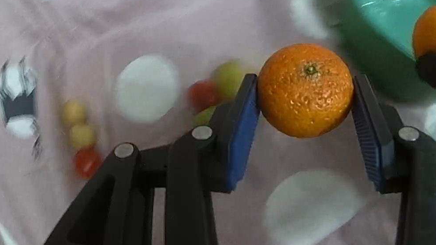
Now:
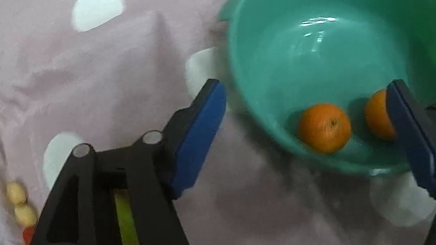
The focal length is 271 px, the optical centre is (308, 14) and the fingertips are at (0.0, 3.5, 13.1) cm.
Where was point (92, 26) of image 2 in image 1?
out of view
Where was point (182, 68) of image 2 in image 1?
[285, 6]
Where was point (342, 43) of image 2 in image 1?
[414, 12]
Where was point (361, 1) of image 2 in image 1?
out of view
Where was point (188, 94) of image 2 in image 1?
[292, 28]
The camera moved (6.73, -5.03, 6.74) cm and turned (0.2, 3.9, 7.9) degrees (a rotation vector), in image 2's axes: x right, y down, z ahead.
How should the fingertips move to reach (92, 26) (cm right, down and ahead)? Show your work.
Match in image 1: out of view, so can't triangulate
Estimated depth ≈ 22.6 cm
Right of the camera ≈ -23.7 cm
Down from the camera ≈ 1.4 cm
From the fingertips = (right, down, depth) − fingertips = (-23.7, 1.4, 22.6) − (0.0, 3.5, 13.1) = (-23.7, -2.1, 9.5) cm
Between the fingers? no
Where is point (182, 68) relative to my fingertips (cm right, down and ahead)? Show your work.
Match in image 1: (285, 6)
Lens distortion: too large to triangulate
Estimated depth ≈ 21.0 cm
Right of the camera ≈ -10.8 cm
Down from the camera ≈ 4.6 cm
From the fingertips = (right, down, depth) − fingertips = (-10.8, 4.6, 21.0) − (0.0, 3.5, 13.1) = (-10.8, 1.1, 7.9) cm
Between the fingers? no
